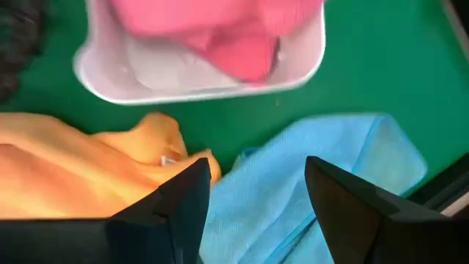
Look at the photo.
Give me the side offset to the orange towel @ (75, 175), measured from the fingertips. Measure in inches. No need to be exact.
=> 5 inches to the left
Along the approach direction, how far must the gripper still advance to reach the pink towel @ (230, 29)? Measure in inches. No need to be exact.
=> roughly 4 inches
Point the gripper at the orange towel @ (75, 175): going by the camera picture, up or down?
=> down
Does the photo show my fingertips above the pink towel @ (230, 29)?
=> no
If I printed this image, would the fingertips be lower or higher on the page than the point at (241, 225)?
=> higher
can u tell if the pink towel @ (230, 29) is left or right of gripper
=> left
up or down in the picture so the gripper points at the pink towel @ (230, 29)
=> up
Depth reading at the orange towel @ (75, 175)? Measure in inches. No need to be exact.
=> roughly 7 inches
